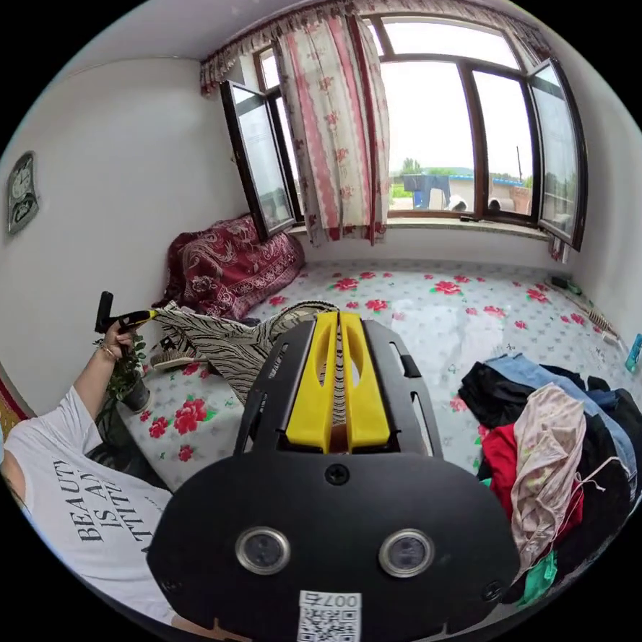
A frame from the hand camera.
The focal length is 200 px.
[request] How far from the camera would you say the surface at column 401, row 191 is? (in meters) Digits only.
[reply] 1.71
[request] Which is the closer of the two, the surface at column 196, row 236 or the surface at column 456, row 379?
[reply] surface at column 456, row 379
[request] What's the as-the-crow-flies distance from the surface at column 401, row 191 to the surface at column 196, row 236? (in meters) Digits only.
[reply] 2.03
